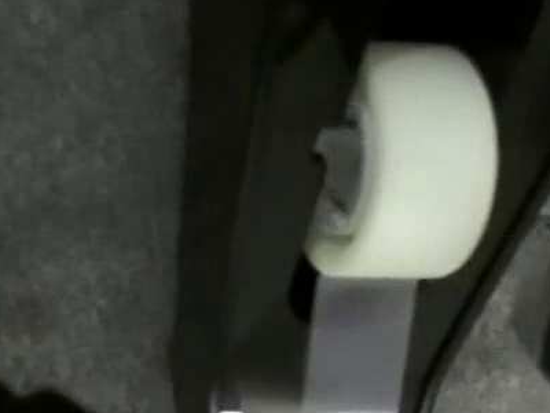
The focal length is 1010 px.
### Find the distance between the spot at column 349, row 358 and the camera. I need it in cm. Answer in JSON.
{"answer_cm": 20.1}

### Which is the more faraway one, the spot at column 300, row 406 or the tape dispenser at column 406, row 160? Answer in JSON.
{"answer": "spot at column 300, row 406"}

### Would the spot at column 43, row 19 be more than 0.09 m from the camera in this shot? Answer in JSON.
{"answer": true}

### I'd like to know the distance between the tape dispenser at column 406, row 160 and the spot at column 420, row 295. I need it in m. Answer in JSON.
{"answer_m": 0.039}

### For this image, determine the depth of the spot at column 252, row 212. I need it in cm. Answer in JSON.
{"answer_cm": 18.4}

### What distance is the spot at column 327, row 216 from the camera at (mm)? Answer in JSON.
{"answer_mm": 189}

